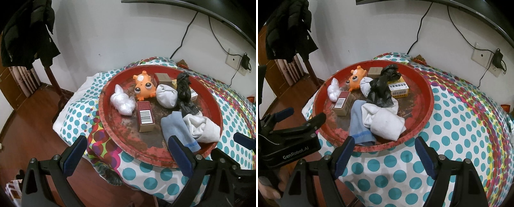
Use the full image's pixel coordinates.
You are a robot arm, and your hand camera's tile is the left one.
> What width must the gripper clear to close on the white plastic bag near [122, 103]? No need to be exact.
4 centimeters
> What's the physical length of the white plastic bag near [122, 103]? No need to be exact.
6 centimeters
